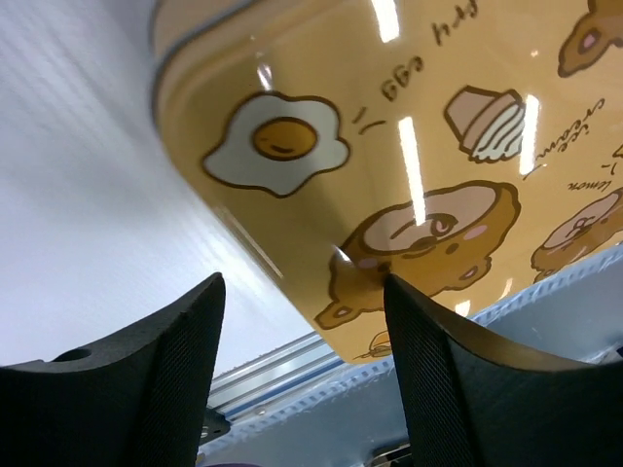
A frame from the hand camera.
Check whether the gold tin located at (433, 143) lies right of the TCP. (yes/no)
yes

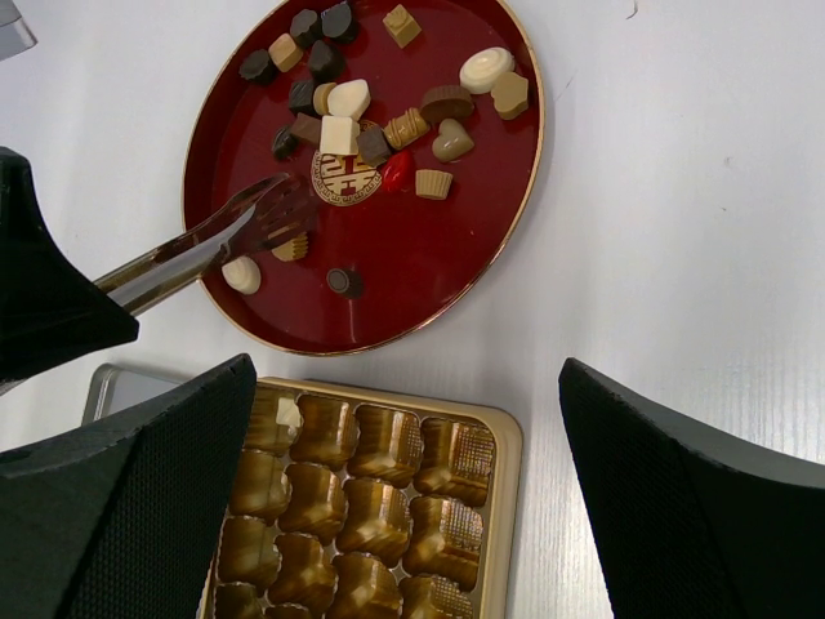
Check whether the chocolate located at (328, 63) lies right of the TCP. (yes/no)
no

